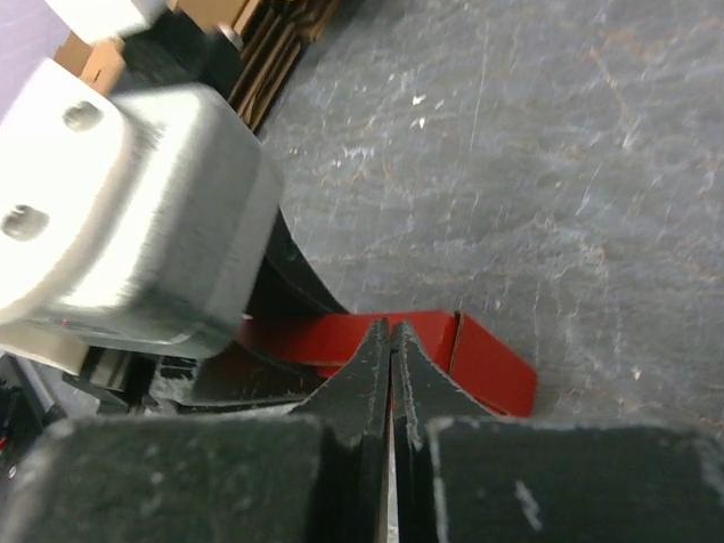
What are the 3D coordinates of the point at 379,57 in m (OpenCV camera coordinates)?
(0.015, -0.180, 0.415)

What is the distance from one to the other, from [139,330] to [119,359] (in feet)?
0.20

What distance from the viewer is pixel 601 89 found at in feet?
0.89

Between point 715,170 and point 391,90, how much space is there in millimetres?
238

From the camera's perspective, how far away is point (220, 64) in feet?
0.31

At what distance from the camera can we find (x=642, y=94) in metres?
0.25

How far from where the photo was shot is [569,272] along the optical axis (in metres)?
0.23

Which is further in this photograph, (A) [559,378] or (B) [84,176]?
(A) [559,378]

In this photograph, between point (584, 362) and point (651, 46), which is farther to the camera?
point (651, 46)

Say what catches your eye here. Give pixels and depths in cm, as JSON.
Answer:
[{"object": "paper box", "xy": [491, 364], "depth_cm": 18.2}]

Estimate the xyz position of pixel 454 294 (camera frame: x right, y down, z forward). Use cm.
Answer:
(5.1, 1.3, 26.7)

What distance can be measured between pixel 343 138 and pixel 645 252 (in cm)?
24.7

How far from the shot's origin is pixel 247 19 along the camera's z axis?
17.92 inches

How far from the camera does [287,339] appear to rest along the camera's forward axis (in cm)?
20.1

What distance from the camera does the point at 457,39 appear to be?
36.5 centimetres

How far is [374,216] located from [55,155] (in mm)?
258

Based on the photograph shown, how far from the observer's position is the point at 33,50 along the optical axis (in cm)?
68.0

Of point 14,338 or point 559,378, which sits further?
point 559,378
